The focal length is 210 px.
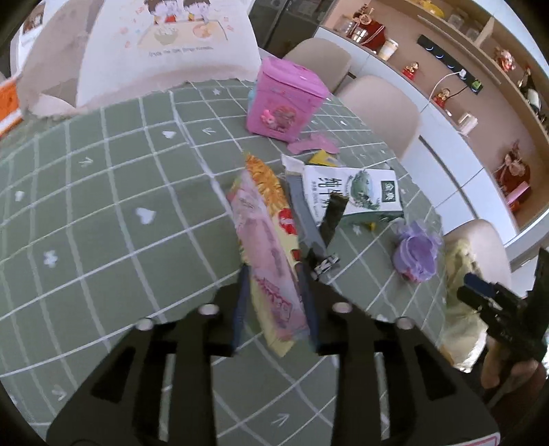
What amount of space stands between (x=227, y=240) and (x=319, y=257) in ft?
0.261

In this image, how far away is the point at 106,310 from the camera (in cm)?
10.4

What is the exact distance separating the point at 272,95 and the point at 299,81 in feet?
0.110

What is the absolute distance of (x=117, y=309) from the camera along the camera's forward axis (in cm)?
10.9

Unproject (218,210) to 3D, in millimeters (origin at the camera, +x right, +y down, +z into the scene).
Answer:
(-49, -11, 181)

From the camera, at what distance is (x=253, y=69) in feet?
1.134

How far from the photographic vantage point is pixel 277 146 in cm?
26.0

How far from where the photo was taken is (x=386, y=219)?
0.227 metres

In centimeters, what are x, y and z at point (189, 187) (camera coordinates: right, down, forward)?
(-7.8, -3.3, 18.1)

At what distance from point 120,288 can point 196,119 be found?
213 millimetres

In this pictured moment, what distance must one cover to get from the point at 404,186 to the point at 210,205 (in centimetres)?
37.7

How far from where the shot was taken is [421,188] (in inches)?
36.27

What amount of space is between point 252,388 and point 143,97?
0.313 m

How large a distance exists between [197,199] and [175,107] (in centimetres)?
15.7

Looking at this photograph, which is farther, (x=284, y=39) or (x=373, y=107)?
(x=284, y=39)

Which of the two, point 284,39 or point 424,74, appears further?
point 284,39

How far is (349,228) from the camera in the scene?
23.6 cm

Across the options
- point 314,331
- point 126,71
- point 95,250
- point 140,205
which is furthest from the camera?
point 126,71

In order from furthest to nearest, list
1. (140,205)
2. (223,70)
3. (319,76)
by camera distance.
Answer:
(319,76), (223,70), (140,205)

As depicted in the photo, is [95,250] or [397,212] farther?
[397,212]

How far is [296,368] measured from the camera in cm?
13.6

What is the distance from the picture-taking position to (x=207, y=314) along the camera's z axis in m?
0.073

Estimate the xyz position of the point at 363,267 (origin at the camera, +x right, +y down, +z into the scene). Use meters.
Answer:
(0.097, 0.050, 0.214)
